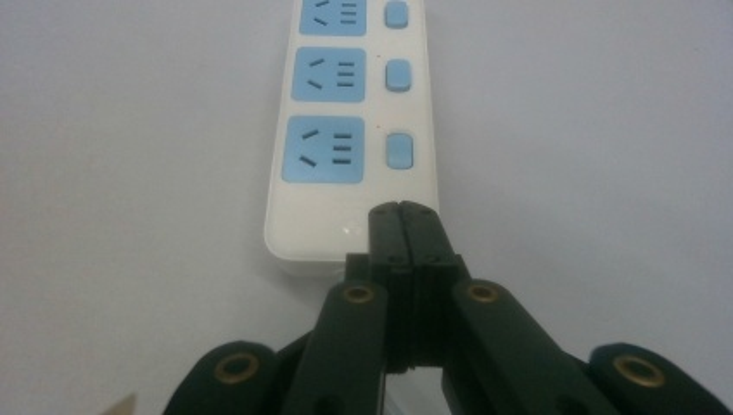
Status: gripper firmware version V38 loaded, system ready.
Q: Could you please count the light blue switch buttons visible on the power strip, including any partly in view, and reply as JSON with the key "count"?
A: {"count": 3}
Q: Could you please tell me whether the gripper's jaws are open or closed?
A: The gripper's jaws are closed, with their tips together.
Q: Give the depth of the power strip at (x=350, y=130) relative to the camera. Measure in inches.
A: 6.6 inches.
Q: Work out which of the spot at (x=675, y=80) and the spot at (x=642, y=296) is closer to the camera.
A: The spot at (x=642, y=296).
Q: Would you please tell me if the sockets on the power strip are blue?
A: Yes, they are light blue.
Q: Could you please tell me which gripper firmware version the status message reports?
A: The status message reports gripper firmware version V38.
